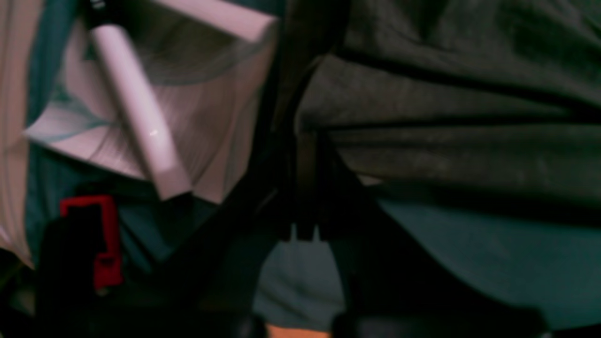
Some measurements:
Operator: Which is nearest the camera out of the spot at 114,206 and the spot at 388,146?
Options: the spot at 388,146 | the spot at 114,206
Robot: the spot at 388,146
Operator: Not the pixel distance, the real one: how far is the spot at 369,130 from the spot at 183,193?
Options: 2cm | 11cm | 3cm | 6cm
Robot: 11cm
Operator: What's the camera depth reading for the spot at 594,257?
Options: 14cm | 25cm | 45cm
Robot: 14cm
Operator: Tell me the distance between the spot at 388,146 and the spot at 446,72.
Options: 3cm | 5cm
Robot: 5cm
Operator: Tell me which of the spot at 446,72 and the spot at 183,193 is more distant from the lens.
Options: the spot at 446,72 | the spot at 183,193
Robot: the spot at 183,193
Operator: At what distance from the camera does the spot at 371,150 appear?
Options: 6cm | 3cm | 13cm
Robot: 13cm
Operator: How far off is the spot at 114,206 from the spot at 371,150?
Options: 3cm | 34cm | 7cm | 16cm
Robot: 16cm
